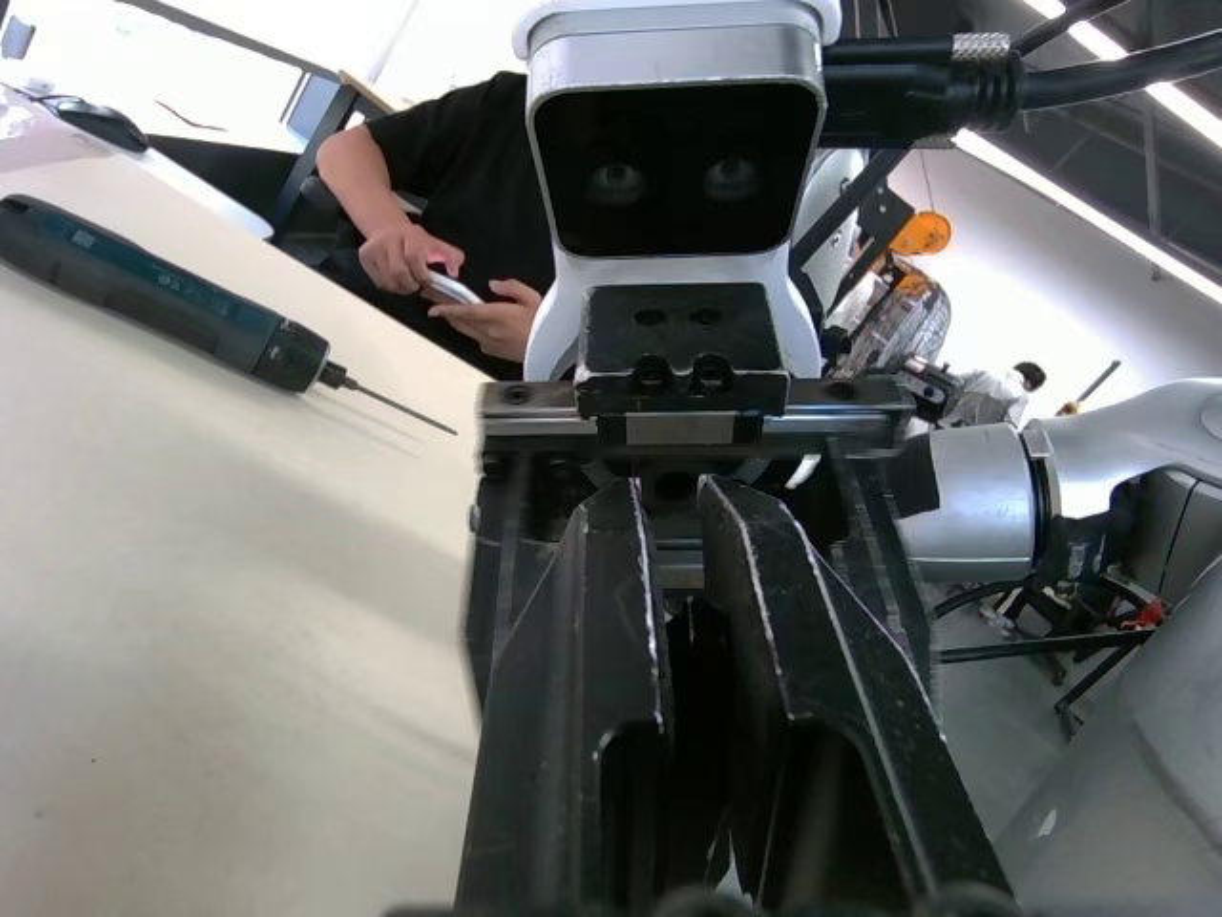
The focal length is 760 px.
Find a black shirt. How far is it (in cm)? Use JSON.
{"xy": [457, 174], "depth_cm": 109.8}
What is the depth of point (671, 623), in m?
0.07
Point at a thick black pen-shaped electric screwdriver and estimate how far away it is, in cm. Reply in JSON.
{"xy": [163, 285], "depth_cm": 40.1}
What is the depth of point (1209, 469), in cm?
27.6
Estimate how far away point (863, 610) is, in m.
0.07
